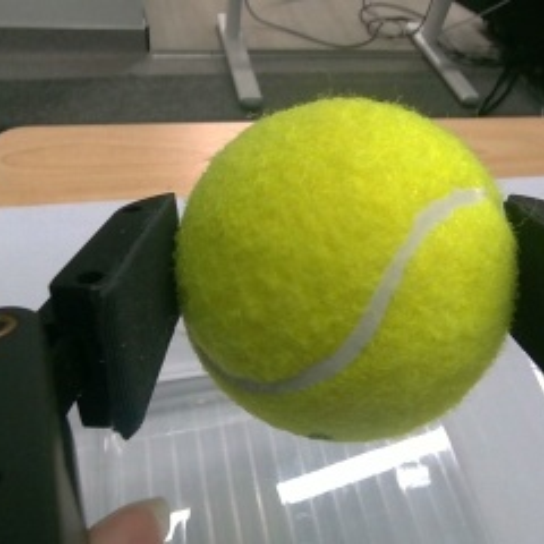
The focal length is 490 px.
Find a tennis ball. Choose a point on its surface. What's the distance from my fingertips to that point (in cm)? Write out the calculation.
Where the fingertips would meet: pixel (329, 251), depth ≈ 10.8 cm
Tennis ball: pixel (345, 245), depth ≈ 8.1 cm
Forward = object depth - fingertip depth = 8.1 - 10.8 = -2.7 cm
Right of the fingertips ≈ 0.1 cm
Down from the fingertips ≈ 0.0 cm
Total distance = sqrt(forward^2 + right^2 + down^2) = sqrt((-2.7)^2 + 0.1^2 + 0.0^2) = 2.7 cm
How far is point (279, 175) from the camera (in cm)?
8.6
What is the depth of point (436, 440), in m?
0.225
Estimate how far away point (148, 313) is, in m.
0.091
